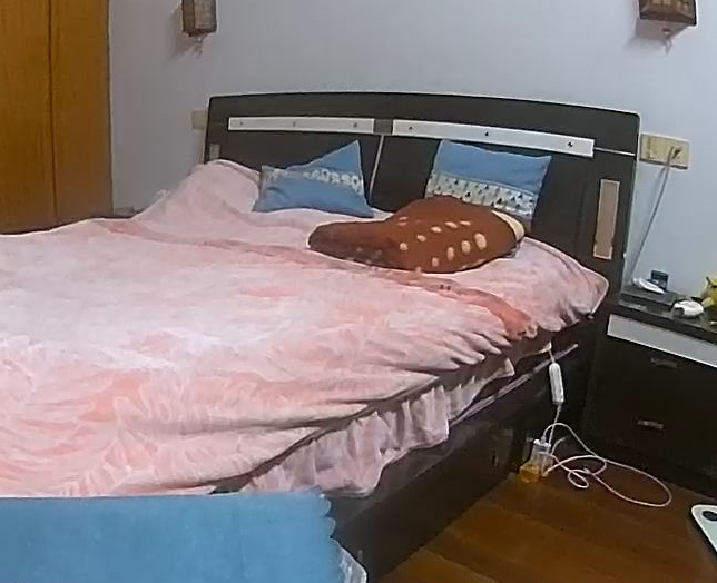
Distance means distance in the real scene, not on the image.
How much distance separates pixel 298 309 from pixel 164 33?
2.577m

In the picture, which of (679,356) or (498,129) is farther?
(498,129)

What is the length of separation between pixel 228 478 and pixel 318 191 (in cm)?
171.9

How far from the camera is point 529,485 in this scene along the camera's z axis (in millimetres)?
1736

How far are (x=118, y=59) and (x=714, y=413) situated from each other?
330.9 centimetres

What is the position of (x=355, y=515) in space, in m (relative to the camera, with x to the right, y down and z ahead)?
(0.001, 0.375, 1.111)

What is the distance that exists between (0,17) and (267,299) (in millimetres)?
2667

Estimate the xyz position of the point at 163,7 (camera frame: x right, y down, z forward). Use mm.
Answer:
(-919, -1521, 3249)

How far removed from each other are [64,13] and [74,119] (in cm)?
61.2

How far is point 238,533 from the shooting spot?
1.891ft

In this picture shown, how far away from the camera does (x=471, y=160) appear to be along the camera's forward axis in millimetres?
2304

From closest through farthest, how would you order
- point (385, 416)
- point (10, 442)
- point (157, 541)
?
point (157, 541) < point (10, 442) < point (385, 416)

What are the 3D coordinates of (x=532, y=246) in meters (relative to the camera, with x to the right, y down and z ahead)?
(0.566, -0.161, 2.175)

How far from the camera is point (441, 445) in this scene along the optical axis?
1373 mm

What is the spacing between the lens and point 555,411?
6.061ft

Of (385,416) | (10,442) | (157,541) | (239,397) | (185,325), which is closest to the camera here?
(157,541)

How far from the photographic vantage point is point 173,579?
1.640 feet

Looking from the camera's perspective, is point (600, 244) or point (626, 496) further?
point (600, 244)

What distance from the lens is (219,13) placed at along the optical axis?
10.005 ft

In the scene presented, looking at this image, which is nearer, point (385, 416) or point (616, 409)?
point (385, 416)

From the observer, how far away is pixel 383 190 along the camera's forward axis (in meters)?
2.535

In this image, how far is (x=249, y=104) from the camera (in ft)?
9.818

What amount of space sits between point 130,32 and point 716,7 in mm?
2851
